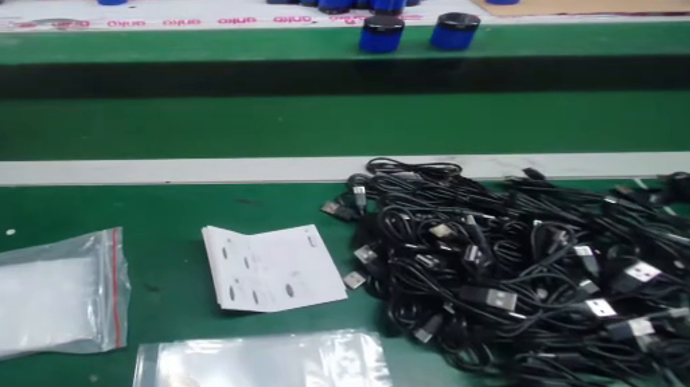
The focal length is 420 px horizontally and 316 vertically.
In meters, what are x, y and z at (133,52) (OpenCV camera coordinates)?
(-0.320, -0.283, 0.562)

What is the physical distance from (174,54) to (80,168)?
326mm

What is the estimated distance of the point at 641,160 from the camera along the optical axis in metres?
0.47

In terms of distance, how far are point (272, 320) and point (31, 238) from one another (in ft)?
0.70

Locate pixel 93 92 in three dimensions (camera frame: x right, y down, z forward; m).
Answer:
(-0.377, -0.199, 0.551)

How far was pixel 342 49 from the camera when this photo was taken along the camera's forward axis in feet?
2.11

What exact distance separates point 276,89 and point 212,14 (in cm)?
25.4

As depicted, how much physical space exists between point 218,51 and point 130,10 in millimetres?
261

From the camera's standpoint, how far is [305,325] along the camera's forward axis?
0.30 meters

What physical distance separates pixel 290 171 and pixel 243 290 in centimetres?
15.9

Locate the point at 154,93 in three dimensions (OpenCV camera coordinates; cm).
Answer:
(-28.7, -19.9, 57.7)

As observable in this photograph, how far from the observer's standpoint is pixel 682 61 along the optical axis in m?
0.74

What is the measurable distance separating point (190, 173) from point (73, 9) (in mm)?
606

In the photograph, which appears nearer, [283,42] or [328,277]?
[328,277]

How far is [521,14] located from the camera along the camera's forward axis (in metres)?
0.78

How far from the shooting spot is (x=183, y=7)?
0.69 metres

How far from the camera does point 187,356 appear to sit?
26.6 centimetres

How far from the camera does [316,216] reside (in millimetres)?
365

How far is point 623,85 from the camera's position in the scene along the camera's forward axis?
74.0cm
